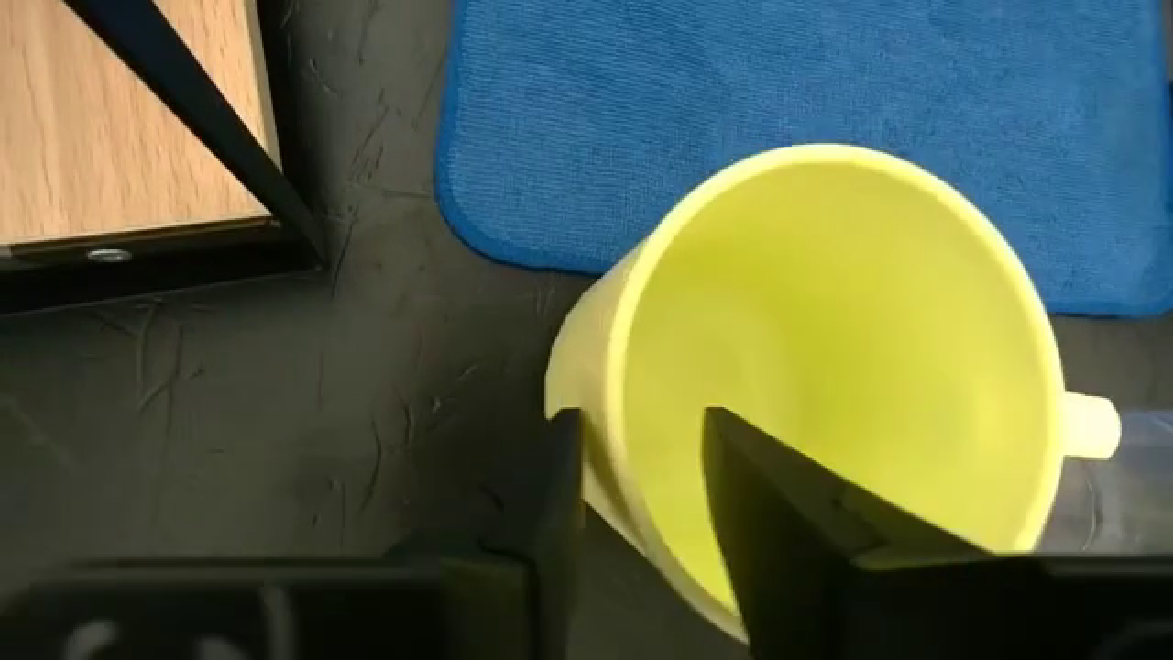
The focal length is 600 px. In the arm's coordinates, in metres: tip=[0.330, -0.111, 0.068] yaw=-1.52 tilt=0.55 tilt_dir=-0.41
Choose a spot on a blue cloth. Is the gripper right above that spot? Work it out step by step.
Blue cloth: pixel (613, 94)
Going straight down, the gripper lands at: (567, 432)
Error right in the image ~ 0.013 m
Error up in the image ~ 0.104 m
Image right, in the arm's axes = (cos(yaw), sin(yaw)) = (cos(-1.52), sin(-1.52)) = (0.051, -0.999)
Image up, in the arm's axes = (-sin(yaw), cos(yaw)) = (0.999, 0.051)
Move = error right * image right + error up * image up = 0.013 * (0.051, -0.999) + 0.104 * (0.999, 0.051) = (0.105, -0.008) m
Target = tip + move = (0.330, -0.111) + (0.105, -0.008) = (0.435, -0.119) m
Distance to move = sqrt(0.105**2 + (-0.008)**2) = 0.105 m
Lined up (within 0.02 m)? 0.105 >= 0.02, so no
